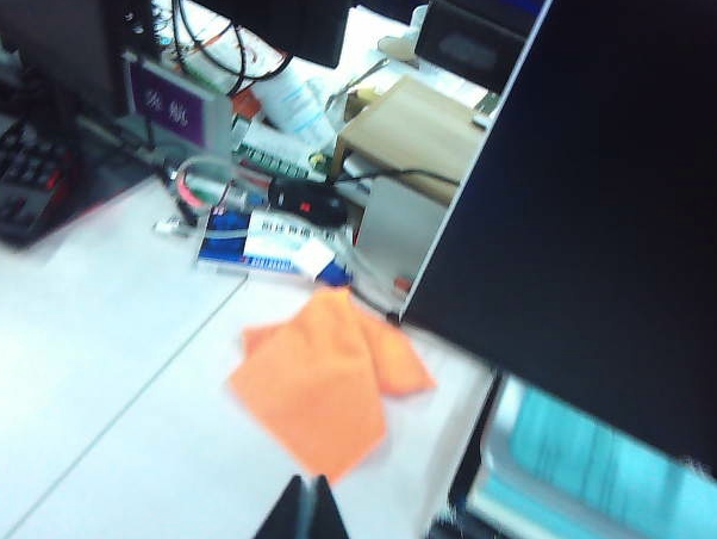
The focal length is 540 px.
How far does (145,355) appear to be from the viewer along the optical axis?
59.8cm

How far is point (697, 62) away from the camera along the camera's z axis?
251mm

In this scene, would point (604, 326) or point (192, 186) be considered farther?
point (192, 186)

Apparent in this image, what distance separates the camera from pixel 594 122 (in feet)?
0.94

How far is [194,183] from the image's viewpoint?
2.426 ft

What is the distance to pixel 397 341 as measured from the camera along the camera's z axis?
0.64 m

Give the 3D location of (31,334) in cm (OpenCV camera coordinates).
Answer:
(-35.3, 7.0, 58.7)

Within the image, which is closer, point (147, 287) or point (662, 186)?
point (662, 186)

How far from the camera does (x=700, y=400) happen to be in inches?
15.26

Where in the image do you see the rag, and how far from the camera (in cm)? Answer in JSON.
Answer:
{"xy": [326, 386], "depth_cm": 58.9}

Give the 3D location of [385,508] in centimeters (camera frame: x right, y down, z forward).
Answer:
(2.7, 24.1, 54.9)

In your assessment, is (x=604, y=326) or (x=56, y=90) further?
(x=56, y=90)

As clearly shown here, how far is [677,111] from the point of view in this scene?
269mm

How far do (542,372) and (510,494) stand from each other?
128 millimetres

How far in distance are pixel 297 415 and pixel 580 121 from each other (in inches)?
16.37

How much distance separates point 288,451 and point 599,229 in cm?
38.5

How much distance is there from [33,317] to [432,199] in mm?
469

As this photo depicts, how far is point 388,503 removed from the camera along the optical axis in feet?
1.81
